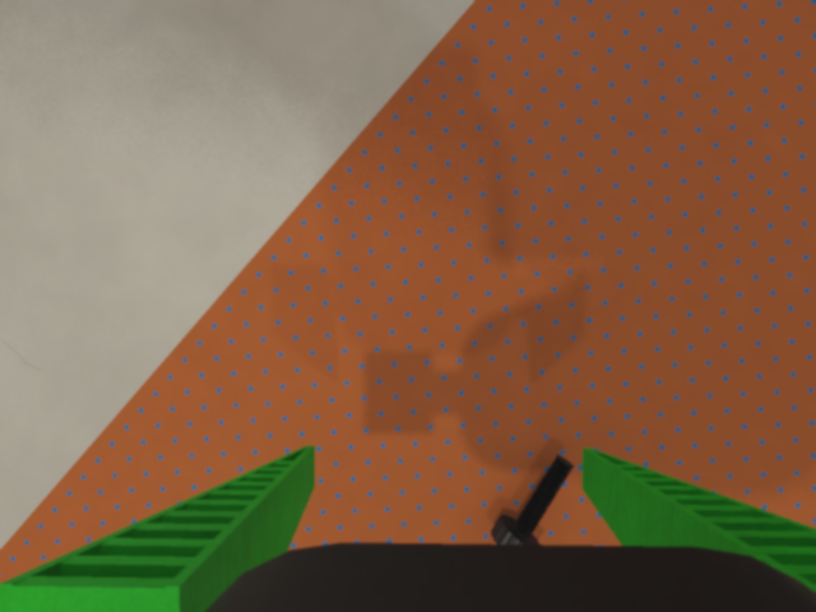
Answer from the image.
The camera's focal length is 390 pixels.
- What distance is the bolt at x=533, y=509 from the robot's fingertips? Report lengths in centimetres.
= 6.5
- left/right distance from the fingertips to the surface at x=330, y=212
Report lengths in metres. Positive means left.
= 0.046
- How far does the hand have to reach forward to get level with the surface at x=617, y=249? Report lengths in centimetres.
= 5.1
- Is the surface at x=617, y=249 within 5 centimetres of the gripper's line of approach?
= no
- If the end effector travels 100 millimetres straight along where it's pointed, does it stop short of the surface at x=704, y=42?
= no
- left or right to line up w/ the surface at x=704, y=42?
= right
